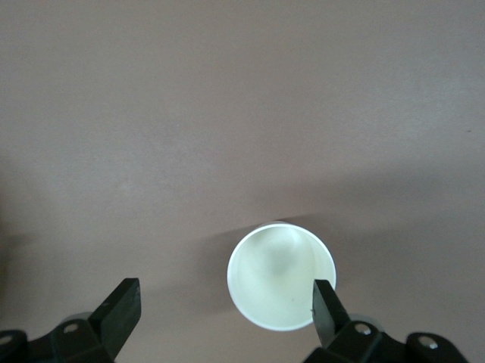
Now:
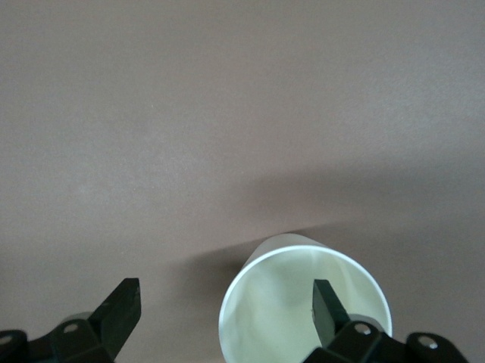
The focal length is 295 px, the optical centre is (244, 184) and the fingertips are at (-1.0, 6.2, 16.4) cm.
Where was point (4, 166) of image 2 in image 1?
[66, 168]
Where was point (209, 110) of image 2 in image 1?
[220, 128]
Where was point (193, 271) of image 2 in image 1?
[205, 249]
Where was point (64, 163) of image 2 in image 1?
[111, 166]
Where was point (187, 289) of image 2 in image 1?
[200, 261]
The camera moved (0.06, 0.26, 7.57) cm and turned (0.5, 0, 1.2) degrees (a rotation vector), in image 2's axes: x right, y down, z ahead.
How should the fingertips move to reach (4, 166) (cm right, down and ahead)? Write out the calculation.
Match in image 1: (66, 168)
Lens distortion: small
Corrected for the turn = (66, 168) rotated by (-0.5, 0, -1.2) degrees = (66, 174)
Parallax in x = 66 - 4 = 62 px
Pixels from centre = 66 - 244 = -178 px
Depth = (focal length * move right - pixels from centre * move ahead) / parallax = (295 * 0.06 - (-178) * 7.57) / 62 = (17.7 - (-1347.46)) / 62 = 1365.16 / 62 = 22.0 cm
Right of the camera ≈ -18.2 cm
Down from the camera ≈ -1.4 cm
Offset = (right, down, depth) - fingertips = (-18.2, -1.4, 22.0) - (-1.0, 6.2, 16.4) = (-17.2, -7.6, 5.6) cm
Between the fingers? no
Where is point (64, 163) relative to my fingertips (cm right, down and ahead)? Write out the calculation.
Match in image 1: (111, 166)
Lens distortion: small
Corrected for the turn = (111, 166) rotated by (-0.5, 0, -1.2) degrees = (111, 171)
Parallax in x = 111 - 64 = 47 px
Pixels from centre = 111 - 244 = -133 px
Depth = (focal length * move right - pixels from centre * move ahead) / parallax = (295 * 0.06 - (-133) * 7.57) / 47 = (17.7 - (-1006.81)) / 47 = 1024.51 / 47 = 21.8 cm
Right of the camera = (x - centre x) * depth / focal length = (64 - 244) * 21.8 / 295 = -13.3 cm
Down from the camera = (y - centre y) * depth / focal length = (163 - 184) * 21.8 / 295 = -1.6 cm
Offset = (right, down, depth) - fingertips = (-13.3, -1.6, 21.8) - (-1.0, 6.2, 16.4) = (-12.3, -7.8, 5.4) cm
Between the fingers? no
